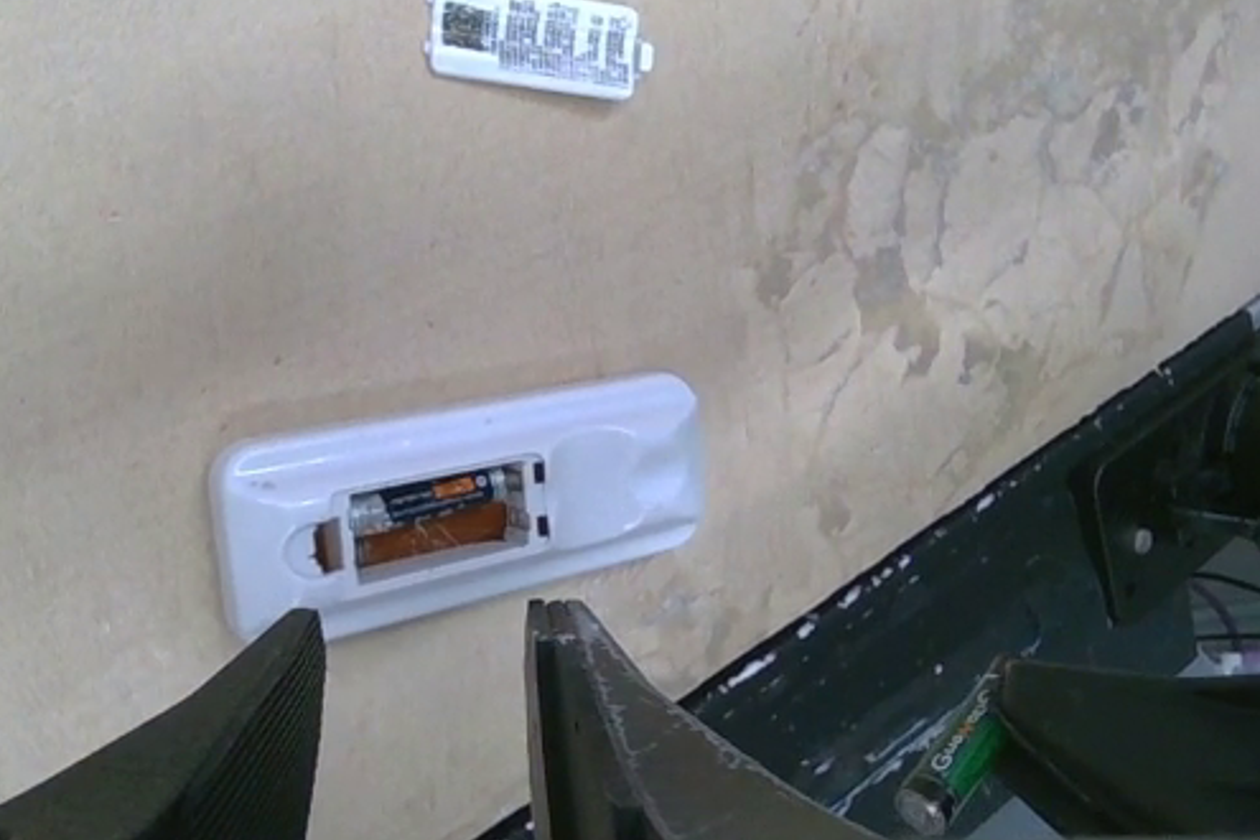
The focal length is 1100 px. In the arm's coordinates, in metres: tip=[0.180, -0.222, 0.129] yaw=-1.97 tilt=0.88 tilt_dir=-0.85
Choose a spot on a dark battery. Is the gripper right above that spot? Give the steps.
Dark battery: pixel (454, 492)
Spot straight below the gripper: (237, 518)
Offset right in the picture ≈ 0.052 m
Offset up in the picture ≈ 0.002 m
Picture right, in the arm's axes = (cos(yaw), sin(yaw)) = (cos(-1.97), sin(-1.97)) = (-0.389, -0.921)
Picture up, in the arm's axes = (-sin(yaw), cos(yaw)) = (0.921, -0.389)
Move = offset right · picture right + offset up · picture up = 0.052 · (-0.389, -0.921) + 0.002 · (0.921, -0.389) = (-0.018, -0.049) m
Goal = tip + move = (0.180, -0.222) + (-0.018, -0.049) = (0.162, -0.271) m
Length of the move = √((-0.018)² + (-0.049)²) = 0.052 m
Lined up (within 0.02 m)? 0.052 ≥ 0.02, so no
